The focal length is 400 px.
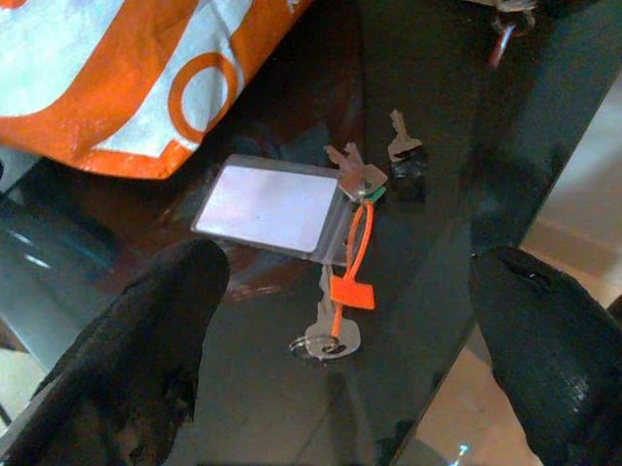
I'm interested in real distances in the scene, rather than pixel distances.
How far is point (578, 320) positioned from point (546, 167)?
7.48 inches

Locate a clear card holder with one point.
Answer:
(272,208)

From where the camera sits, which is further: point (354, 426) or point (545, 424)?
point (354, 426)

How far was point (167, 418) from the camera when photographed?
6.9 cm

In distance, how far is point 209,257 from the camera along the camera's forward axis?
0.292 ft

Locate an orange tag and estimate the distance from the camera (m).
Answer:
[349, 287], 0.204 m

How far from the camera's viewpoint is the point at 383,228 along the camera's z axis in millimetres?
228

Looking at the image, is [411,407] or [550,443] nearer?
[550,443]

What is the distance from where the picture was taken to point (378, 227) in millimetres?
229

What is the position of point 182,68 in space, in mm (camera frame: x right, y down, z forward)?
(-80, -100, 240)

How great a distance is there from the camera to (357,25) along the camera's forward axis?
31.5 cm

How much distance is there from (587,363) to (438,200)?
0.175 meters

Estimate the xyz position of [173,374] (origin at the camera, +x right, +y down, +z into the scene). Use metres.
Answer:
(-0.025, 0.025, 0.071)

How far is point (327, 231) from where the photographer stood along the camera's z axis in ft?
0.757

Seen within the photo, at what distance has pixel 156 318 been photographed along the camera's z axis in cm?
6.7

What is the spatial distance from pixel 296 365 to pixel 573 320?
0.159 metres

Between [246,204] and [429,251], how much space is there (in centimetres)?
11.7

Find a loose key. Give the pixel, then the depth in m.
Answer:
(400, 149), 0.244 m

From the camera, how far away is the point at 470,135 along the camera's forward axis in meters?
0.244

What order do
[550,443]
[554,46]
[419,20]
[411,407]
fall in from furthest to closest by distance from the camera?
[419,20] → [554,46] → [411,407] → [550,443]
